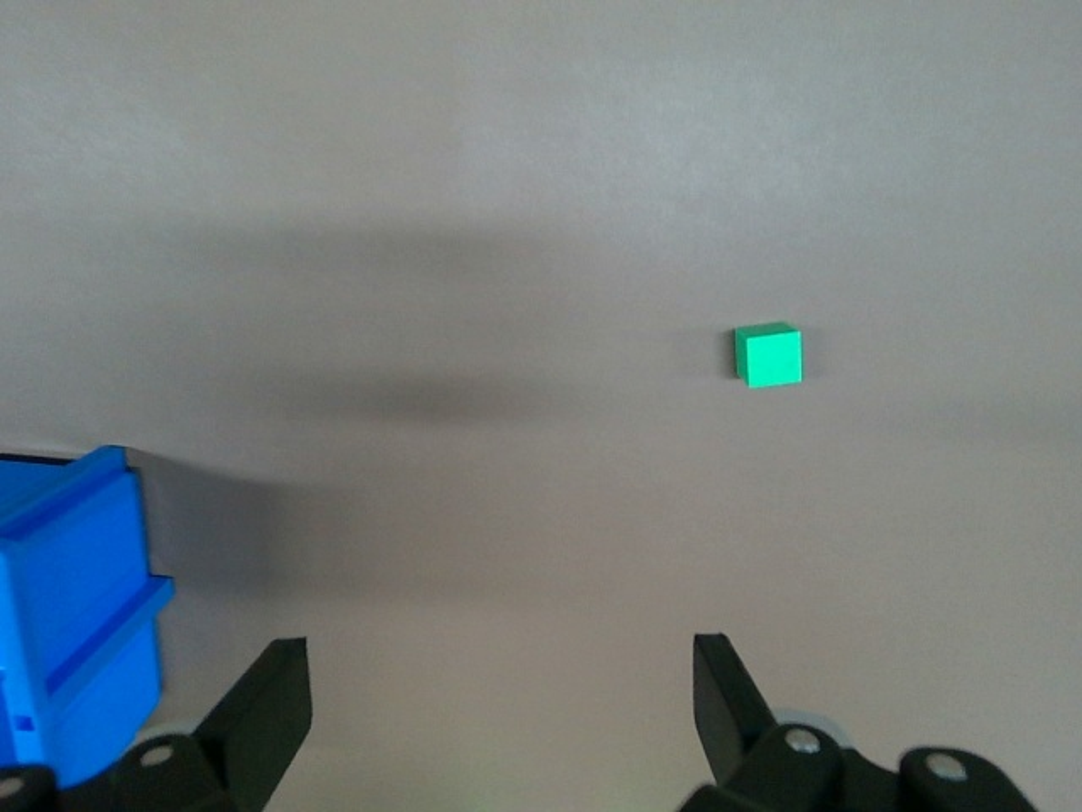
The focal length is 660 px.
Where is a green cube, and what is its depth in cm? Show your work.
Pixel: (768, 347)
Opposite edges: (736, 356), (800, 352)
Size in the image = sqrt((800 - 736)^2 + (356 - 352)^2) = 64 px
True size: about 4.1 cm
Depth = focal length * true size / size in the image = 660 * 4.1 / 64 = 42.3 cm
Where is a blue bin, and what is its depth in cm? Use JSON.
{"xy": [80, 599], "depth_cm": 45.5}
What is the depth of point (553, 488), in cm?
50.4
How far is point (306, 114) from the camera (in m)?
0.43
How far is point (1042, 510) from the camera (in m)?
0.49
